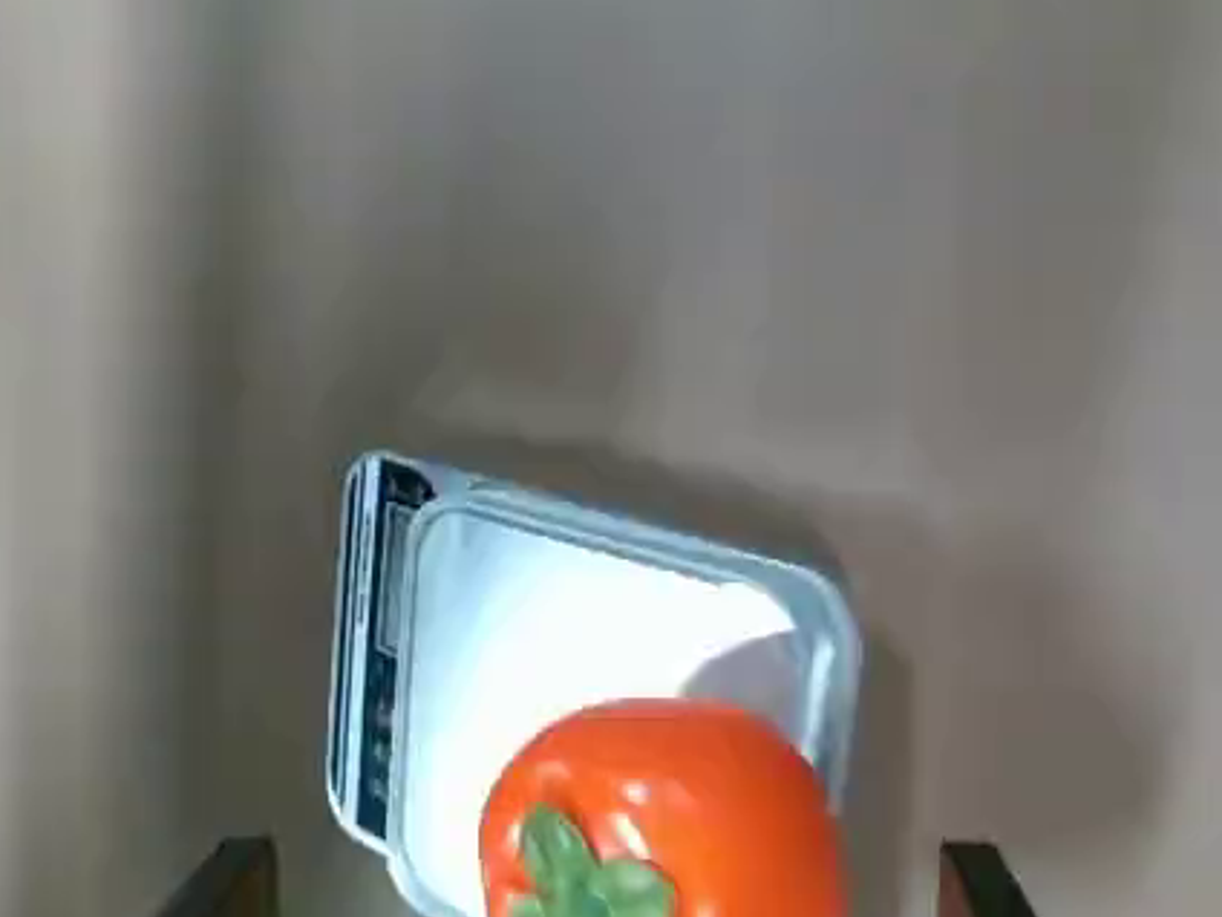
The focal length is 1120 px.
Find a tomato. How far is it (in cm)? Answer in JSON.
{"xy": [664, 889], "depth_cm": 22.4}
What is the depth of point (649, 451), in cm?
33.5
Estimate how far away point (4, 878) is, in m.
0.599
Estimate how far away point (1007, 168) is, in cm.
26.9
